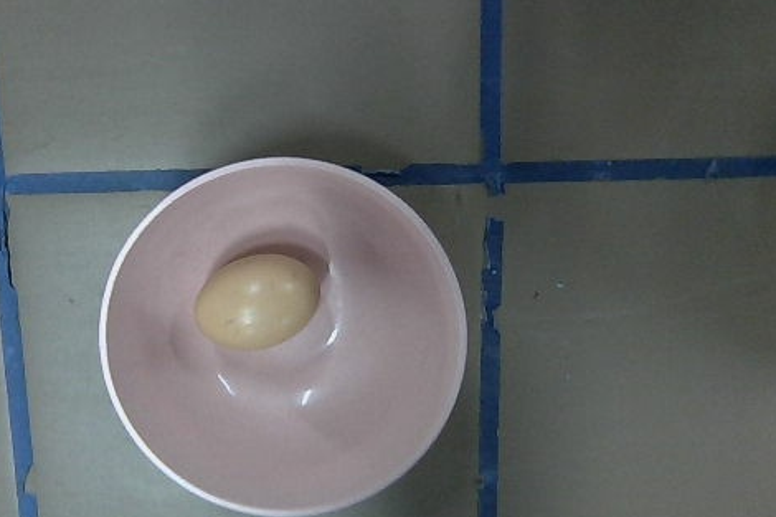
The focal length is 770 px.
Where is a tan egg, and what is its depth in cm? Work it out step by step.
Pixel: (260, 299)
Edge pixels: (197, 302), (317, 302)
Apparent span = 317 - 197 = 120 px
Real span ≈ 5.5 cm
Distance from the camera = focal length * real span / apparent span = 770 * 5.5 / 120 = 35.3 cm
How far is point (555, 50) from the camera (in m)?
0.354
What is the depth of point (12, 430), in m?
0.390
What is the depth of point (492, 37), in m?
0.353
